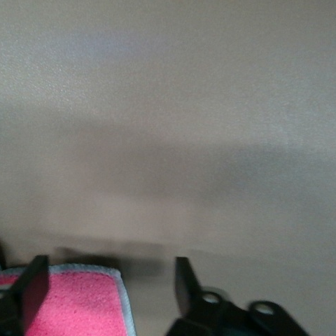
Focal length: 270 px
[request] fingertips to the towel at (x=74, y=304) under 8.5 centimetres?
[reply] Yes.
